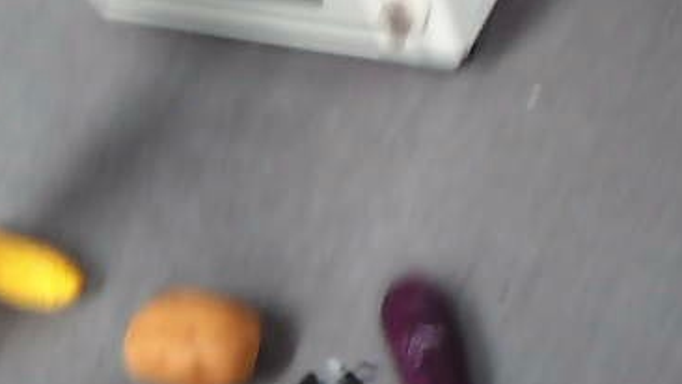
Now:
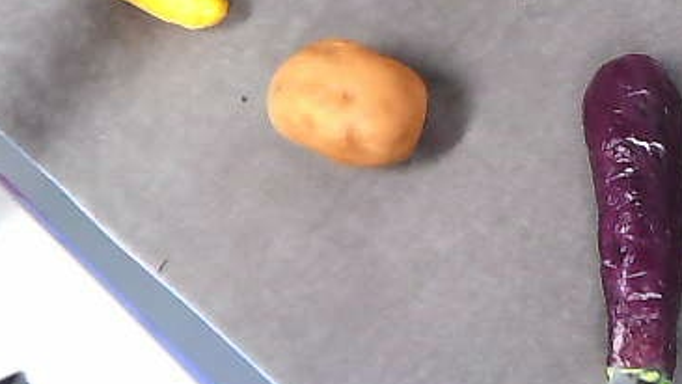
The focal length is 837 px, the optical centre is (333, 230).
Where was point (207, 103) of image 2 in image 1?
[68, 366]
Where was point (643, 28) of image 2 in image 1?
[418, 259]
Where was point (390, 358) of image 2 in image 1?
out of view
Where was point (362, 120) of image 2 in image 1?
[207, 348]
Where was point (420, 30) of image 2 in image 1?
[249, 282]
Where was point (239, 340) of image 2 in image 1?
out of view
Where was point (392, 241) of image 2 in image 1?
out of view
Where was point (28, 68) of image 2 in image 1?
out of view
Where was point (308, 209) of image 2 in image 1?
out of view
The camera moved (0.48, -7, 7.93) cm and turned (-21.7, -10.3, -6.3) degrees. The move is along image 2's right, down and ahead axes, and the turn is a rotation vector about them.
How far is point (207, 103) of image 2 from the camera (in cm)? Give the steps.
In image 1: (68, 366)
Lens distortion: small
Without the rotation = (68, 366) rotated by (21.7, 10.3, 6.3) degrees = (229, 24)
Shift in y = 24 - 103 = -79 px
Pixels from centre = 24 - 230 = -206 px
Depth = (focal length * move down - pixels from centre * move ahead) / shift = (837 * (-7) - (-206) * 7.93) / (-79) = (-5859 - (-1633.58)) / (-79) = -4225.42 / (-79) = 53.5 cm
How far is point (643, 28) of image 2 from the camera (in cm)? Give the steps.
In image 1: (418, 259)
Lens distortion: small
Without the rotation = (418, 259) rotated by (21.7, 10.3, 6.3) degrees = (601, -56)
Shift in y = -56 - 28 = -84 px
Pixels from centre = -56 - 230 = -286 px
Depth = (focal length * move down - pixels from centre * move ahead) / shift = (837 * (-7) - (-286) * 7.93) / (-84) = (-5859 - (-2267.98)) / (-84) = -3591.02 / (-84) = 42.8 cm
